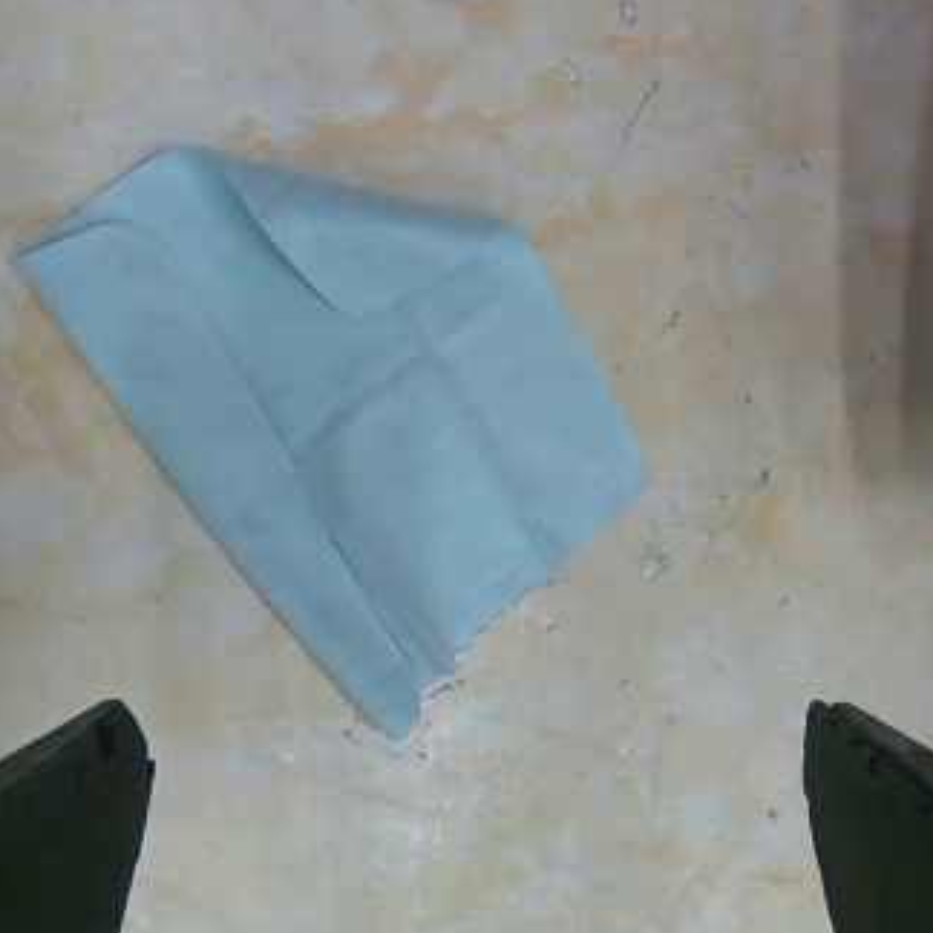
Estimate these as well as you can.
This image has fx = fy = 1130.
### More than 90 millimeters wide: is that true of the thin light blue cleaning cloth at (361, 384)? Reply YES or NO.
YES

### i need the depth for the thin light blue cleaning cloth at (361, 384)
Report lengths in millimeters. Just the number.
269

